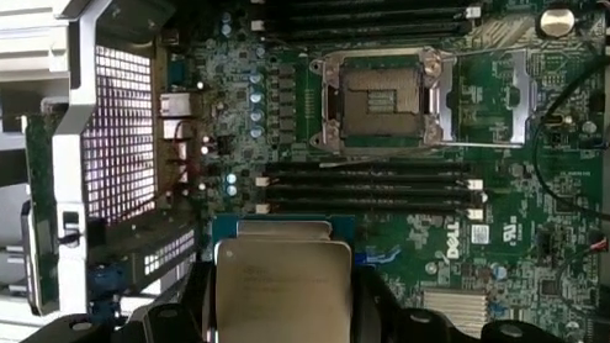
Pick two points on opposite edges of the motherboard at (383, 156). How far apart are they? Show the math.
Physical size ≈ 28.0 cm
Edge pixels: (201, 156), (600, 156)
Apparent size = 600 − 201 = 399 px
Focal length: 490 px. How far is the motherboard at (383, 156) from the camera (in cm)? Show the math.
Distance from the camera = focal length × physical size / apparent size = 490 × 28.0 / 399 = 34.4 cm
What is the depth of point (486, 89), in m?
0.336
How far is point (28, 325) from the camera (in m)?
0.462
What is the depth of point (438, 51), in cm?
33.8
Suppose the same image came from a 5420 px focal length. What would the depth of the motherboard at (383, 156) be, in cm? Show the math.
Distance from the camera = focal length × physical size / apparent size = 5420 × 28.0 / 399 = 380.4 cm
